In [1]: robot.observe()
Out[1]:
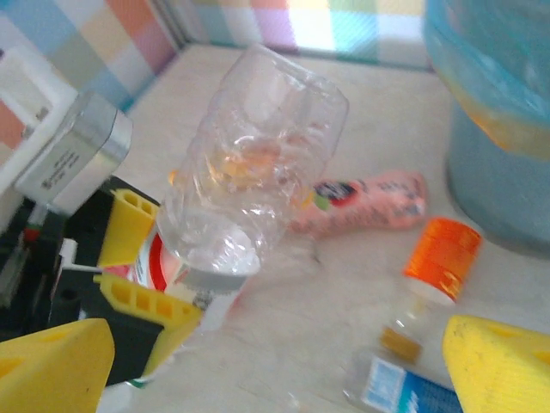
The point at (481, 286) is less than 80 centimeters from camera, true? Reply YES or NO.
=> YES
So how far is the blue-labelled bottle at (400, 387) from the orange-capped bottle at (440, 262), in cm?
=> 12.6 centimeters
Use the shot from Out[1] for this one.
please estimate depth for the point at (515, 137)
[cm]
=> 21.7 centimeters
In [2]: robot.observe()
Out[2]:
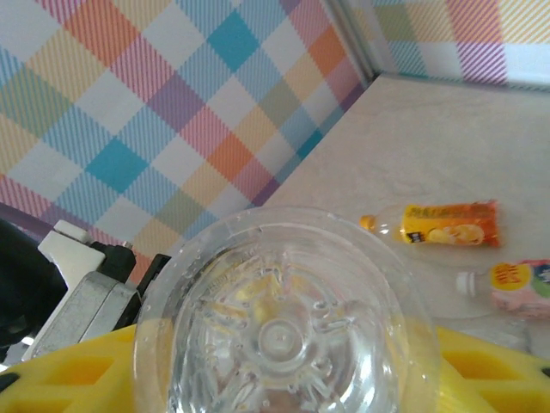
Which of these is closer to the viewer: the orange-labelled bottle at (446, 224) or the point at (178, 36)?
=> the orange-labelled bottle at (446, 224)
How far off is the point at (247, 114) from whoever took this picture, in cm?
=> 77.5 centimeters
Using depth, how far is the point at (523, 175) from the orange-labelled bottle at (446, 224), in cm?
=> 15.4 centimeters
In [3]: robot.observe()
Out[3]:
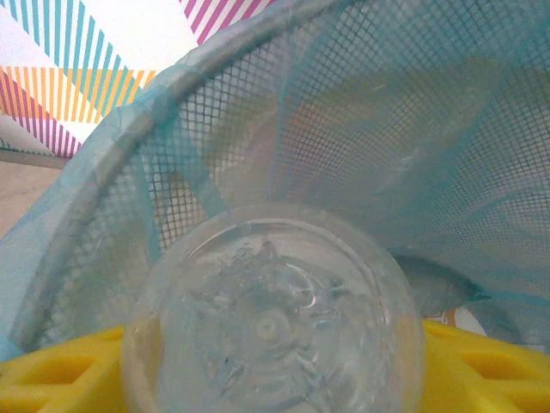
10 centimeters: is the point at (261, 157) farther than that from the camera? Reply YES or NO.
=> YES
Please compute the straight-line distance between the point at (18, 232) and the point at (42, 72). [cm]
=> 35.1 centimeters
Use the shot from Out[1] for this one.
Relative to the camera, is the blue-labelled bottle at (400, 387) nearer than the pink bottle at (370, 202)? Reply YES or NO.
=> YES
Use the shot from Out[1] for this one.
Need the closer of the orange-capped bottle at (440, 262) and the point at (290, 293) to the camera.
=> the orange-capped bottle at (440, 262)
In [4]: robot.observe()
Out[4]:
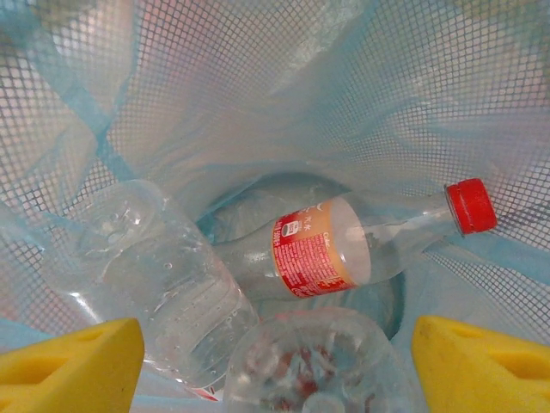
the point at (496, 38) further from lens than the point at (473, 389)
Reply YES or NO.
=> YES
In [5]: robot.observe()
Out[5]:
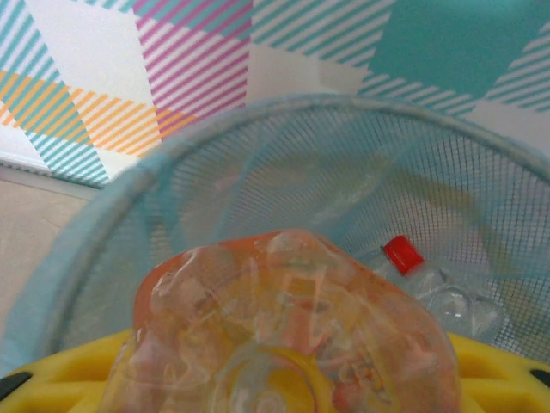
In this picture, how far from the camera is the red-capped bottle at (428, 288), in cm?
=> 21.4 centimeters
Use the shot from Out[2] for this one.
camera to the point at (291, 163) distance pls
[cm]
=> 89.6 centimeters
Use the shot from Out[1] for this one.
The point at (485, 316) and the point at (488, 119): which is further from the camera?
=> the point at (485, 316)
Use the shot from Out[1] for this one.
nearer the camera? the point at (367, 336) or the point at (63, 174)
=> the point at (63, 174)
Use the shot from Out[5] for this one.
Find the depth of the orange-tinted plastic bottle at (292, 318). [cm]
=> 7.2 centimeters
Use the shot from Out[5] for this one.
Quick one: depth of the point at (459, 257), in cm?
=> 22.7 centimeters
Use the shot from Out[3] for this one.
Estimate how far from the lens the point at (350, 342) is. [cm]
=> 7.3 centimeters
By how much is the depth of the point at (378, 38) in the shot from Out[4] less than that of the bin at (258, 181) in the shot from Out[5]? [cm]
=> 2.9 centimeters
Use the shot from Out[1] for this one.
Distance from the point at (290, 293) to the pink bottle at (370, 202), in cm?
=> 15.2 centimeters
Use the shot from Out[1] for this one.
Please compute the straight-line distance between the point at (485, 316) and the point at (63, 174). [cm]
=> 40.3 centimeters
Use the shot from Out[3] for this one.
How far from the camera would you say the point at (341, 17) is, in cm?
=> 12.4 centimeters
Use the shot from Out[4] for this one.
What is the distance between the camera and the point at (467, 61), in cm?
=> 15.5 centimeters
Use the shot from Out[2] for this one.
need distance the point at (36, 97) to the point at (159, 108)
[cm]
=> 20.5 centimeters
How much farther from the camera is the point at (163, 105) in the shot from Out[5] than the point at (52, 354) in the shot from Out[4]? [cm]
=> 24.5 centimeters
